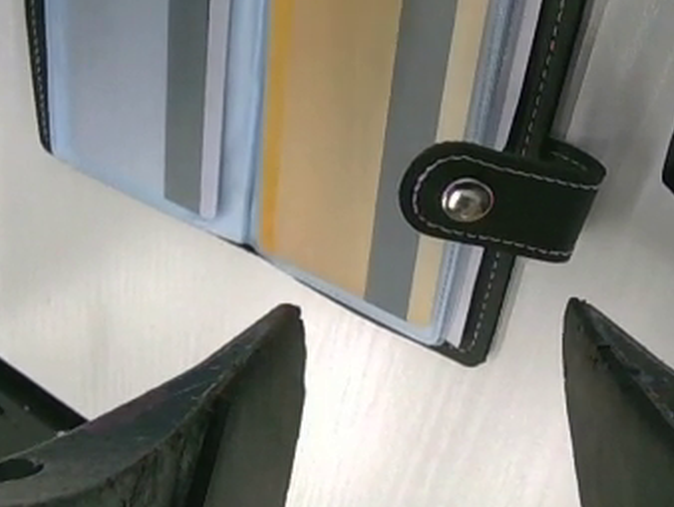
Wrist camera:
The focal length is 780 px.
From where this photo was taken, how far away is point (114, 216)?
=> 26.1cm
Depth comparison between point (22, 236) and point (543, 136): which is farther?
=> point (22, 236)
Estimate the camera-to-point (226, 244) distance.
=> 23.6cm
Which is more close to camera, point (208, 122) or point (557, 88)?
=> point (557, 88)
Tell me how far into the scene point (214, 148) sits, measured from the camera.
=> 20.9cm
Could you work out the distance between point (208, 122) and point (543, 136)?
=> 9.1cm
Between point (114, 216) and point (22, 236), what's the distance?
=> 5.4cm
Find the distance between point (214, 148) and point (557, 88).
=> 9.6cm
